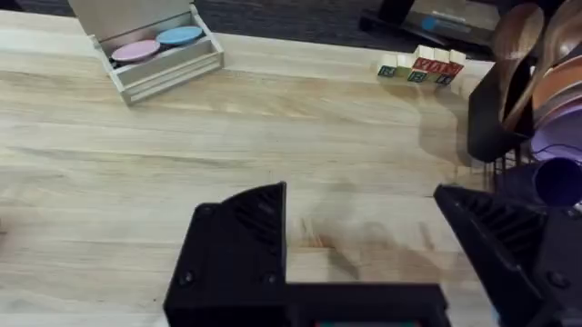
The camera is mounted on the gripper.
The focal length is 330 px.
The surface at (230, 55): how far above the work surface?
0.000 m.
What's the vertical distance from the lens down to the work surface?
0.508 m.
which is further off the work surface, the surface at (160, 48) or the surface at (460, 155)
The surface at (160, 48).
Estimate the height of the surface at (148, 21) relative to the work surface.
0.052 m.
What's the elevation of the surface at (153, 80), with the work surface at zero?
0.020 m.
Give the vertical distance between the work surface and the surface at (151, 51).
0.053 m.
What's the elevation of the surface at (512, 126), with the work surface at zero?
0.095 m.
